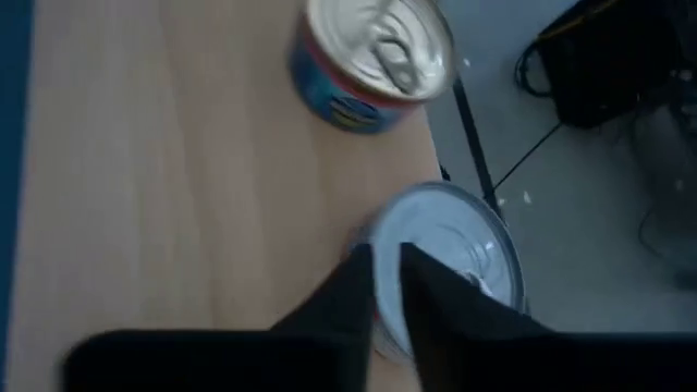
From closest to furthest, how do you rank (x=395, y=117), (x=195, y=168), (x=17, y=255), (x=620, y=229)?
(x=17, y=255), (x=195, y=168), (x=395, y=117), (x=620, y=229)

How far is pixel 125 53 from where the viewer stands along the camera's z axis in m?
0.161

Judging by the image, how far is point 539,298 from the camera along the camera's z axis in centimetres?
132.4

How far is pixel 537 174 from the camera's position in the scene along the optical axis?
5.100 ft

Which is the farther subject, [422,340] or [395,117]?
[395,117]

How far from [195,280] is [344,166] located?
0.091 metres

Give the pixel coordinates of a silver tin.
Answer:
(452, 261)

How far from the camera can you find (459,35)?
5.556 feet

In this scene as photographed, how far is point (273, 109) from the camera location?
7.17 inches

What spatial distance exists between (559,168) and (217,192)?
1790 millimetres

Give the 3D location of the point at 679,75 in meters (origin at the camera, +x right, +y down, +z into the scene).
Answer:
(1.371, -0.517, 1.469)

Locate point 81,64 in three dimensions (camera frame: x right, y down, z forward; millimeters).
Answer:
(-118, -58, 152)

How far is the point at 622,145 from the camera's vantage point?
188.3cm

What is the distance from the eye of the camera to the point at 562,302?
1361 mm

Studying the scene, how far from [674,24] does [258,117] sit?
6.458 ft

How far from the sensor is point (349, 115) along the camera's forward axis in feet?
0.591

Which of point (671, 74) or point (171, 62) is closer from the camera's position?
point (171, 62)

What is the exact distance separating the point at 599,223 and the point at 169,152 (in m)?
1.891
